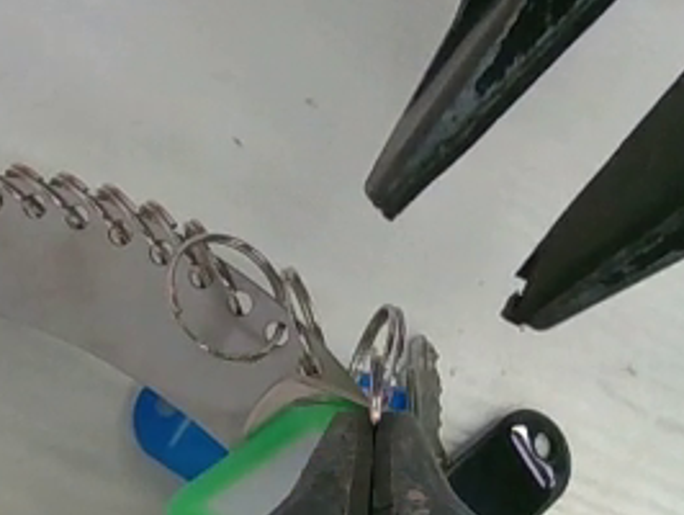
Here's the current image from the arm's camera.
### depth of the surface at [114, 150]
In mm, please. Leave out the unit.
225

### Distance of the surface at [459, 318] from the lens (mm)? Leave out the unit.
230

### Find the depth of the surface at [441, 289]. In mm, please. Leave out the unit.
231

